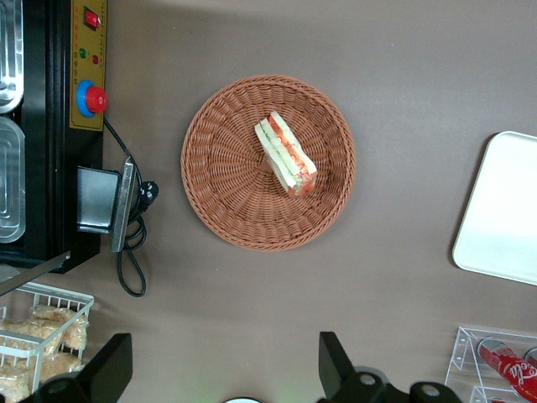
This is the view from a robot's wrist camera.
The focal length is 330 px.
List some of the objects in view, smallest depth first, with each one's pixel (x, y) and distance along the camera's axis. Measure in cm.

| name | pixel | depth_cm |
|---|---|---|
| black machine | [59, 114] | 47.2 |
| clear plastic container | [13, 223] | 49.9 |
| white wire basket | [14, 348] | 50.1 |
| wrapped sandwich | [297, 174] | 50.5 |
| red soda can | [519, 374] | 55.4 |
| bagged bread | [39, 328] | 56.7 |
| round wicker basket | [228, 182] | 58.1 |
| bagged bread | [59, 363] | 59.2 |
| bagged bread | [75, 337] | 60.2 |
| white tray | [497, 237] | 60.9 |
| clear plastic bin | [468, 375] | 65.2 |

